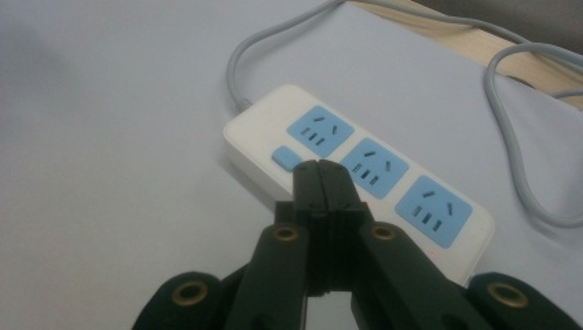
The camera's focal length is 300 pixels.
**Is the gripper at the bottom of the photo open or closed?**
The gripper is closed, with its fingertips together.

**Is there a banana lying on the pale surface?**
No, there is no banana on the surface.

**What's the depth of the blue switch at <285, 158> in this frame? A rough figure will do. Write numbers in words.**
Seven inches.

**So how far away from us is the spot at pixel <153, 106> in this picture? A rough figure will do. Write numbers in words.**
Ten inches.

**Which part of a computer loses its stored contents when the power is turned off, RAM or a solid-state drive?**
RAM loses its contents when the power is turned off.

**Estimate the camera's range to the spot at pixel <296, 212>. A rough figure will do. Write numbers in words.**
Three inches.

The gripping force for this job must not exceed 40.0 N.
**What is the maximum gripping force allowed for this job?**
The maximum gripping force allowed is 40.0 N.

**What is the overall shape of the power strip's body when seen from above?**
It is a long rectangle with rounded corners.

